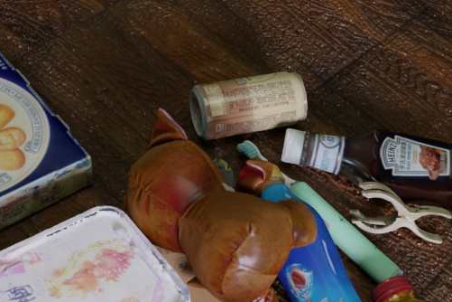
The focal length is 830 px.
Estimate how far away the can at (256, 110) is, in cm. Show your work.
Opposite edges: (190, 114), (306, 96)
Physical size ≈ 12.6 cm
Size in the image = √((306 - 190)² + (114 - 96)²) = 117 px
Depth = focal length · physical size / size in the image = 830 · 12.6 / 117 = 89.4 cm
